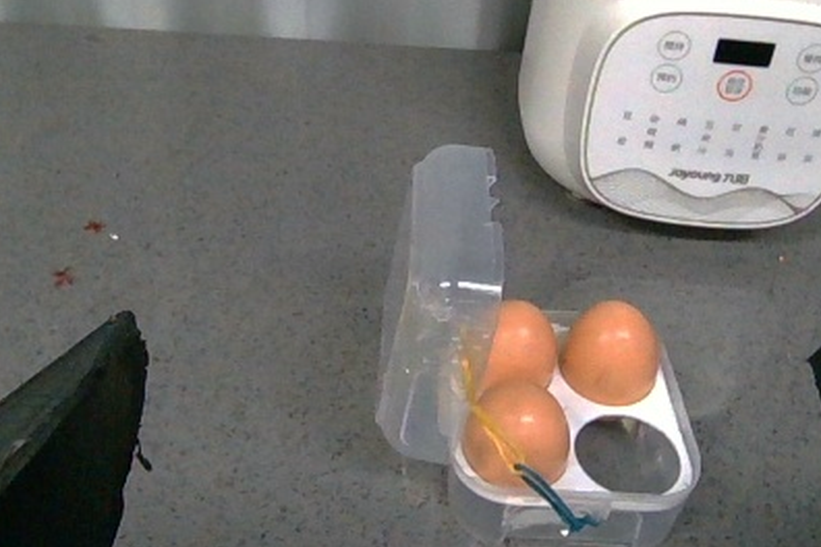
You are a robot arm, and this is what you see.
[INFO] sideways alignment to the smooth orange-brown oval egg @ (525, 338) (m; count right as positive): 0.041
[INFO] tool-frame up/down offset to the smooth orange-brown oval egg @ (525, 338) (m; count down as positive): 0.168
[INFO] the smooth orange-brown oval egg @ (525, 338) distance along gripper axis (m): 0.191
